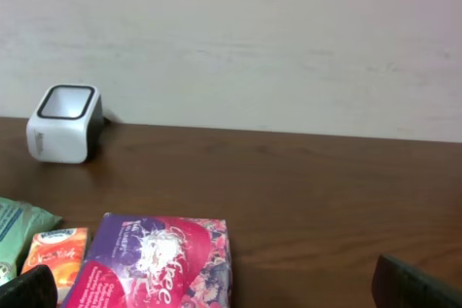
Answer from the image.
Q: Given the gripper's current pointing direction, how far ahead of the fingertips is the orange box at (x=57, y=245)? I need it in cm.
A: 16.3 cm
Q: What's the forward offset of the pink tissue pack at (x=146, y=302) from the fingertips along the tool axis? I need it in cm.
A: 8.5 cm
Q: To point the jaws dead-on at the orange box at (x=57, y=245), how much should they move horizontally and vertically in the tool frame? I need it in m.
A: Left by 0.138 m / down by 0.108 m
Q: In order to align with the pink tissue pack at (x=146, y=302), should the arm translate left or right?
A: Left
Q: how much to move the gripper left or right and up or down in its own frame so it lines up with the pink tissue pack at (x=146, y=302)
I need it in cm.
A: Left by 4.1 cm / down by 9.5 cm
